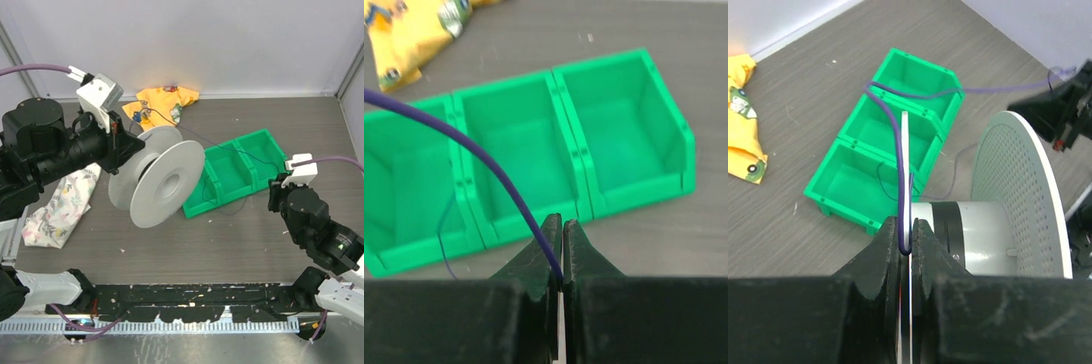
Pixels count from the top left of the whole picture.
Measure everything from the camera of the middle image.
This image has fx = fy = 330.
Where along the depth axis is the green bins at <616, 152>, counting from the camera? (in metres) Roughly 0.423 metres.
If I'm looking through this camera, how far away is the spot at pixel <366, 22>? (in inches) Roughly 22.3 inches.
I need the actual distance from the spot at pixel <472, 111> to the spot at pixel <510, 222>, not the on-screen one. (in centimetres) Roughly 15.1 centimetres.
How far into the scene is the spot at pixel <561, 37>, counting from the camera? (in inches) Roughly 20.9 inches.
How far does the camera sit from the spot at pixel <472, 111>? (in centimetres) Roughly 40.9 centimetres.
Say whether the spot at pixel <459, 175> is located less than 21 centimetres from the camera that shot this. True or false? False.
